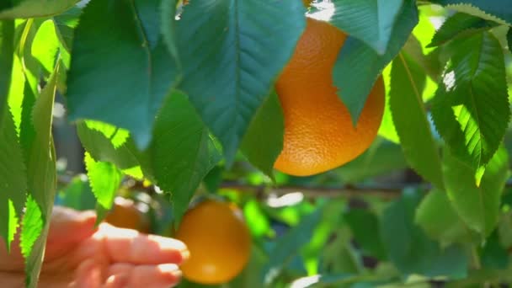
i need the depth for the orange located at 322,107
roughly 22.1 inches

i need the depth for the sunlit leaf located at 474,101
roughly 22.1 inches

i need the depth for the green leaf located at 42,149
roughly 20.8 inches

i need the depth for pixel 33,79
roughly 22.4 inches

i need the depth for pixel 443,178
roughly 25.1 inches

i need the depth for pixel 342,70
roughly 19.6 inches

